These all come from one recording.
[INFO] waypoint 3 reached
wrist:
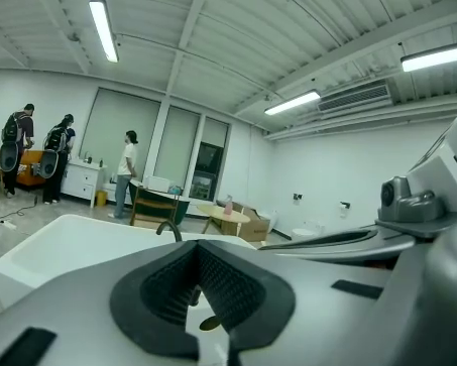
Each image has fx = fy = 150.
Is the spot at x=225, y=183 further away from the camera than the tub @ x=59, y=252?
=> yes
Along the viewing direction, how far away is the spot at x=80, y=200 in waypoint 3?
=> 202 cm
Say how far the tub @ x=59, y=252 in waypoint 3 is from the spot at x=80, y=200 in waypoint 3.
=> 236 cm
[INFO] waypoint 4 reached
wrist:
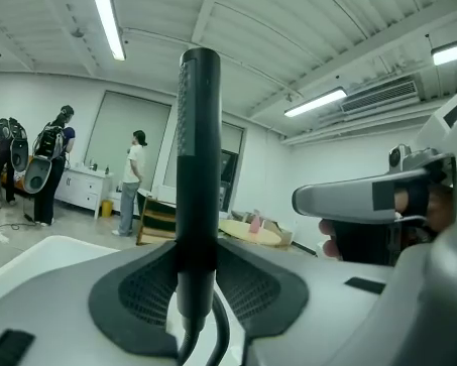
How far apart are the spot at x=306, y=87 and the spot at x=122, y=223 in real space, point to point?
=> 325 cm
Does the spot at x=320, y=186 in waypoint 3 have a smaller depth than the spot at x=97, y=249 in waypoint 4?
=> no
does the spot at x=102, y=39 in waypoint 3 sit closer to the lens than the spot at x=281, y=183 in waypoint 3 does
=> yes
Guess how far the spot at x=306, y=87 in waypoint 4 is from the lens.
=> 192 cm
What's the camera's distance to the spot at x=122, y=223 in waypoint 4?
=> 175 cm
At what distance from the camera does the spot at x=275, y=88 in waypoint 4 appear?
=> 232 cm
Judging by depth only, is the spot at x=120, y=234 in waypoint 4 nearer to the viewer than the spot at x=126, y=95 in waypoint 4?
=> yes
